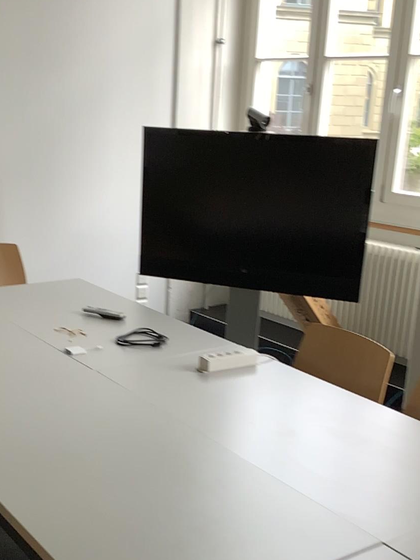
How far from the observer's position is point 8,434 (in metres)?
2.00

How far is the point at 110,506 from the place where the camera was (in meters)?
1.68

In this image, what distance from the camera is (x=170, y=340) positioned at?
2.88m

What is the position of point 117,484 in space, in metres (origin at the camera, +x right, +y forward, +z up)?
(-0.21, 1.78, -0.46)

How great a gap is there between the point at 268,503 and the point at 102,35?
149 inches

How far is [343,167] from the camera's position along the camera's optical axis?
13.9 ft

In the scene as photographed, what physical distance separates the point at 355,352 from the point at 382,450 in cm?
71

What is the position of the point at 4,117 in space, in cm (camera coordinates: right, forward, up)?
(-117, 460, 92)

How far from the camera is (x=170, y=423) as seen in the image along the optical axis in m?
2.15

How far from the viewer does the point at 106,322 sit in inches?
121

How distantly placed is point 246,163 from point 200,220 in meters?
0.40

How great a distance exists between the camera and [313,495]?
1.79m

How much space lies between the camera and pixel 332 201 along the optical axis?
168 inches

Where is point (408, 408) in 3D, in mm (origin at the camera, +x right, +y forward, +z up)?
(591, 2413, -385)

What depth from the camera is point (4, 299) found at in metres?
3.28
